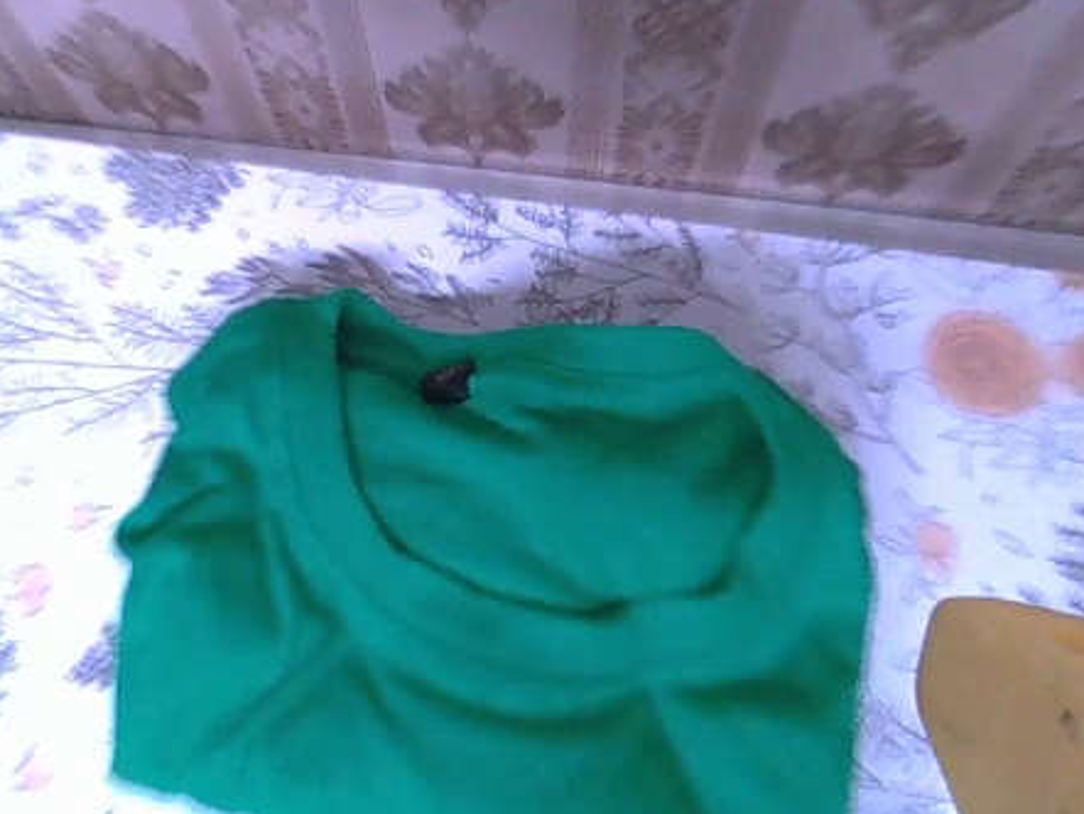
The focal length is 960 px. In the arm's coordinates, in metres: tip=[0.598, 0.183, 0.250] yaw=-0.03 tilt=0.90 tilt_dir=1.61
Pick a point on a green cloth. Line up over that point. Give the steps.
Green cloth: pixel (538, 623)
Spot straight below the gripper: (502, 721)
Error right in the picture ≈ 0.011 m
Error up in the picture ≈ 0.024 m
Picture right, in the arm's axes = (cos(yaw), sin(yaw)) = (cos(-0.03), sin(-0.03)) = (1.000, -0.030)
Picture up, in the arm's axes = (-sin(yaw), cos(yaw)) = (0.030, 1.000)
Move = error right · picture right + error up · picture up = 0.011 · (1.000, -0.030) + 0.024 · (0.030, 1.000) = (0.012, 0.024) m
Goal = tip + move = (0.598, 0.183) + (0.012, 0.024) = (0.610, 0.207) m
Distance to move = √(0.012² + 0.024²) = 0.027 m
Lined up before moving (within 0.02 m)? 0.027 ≥ 0.02, so no
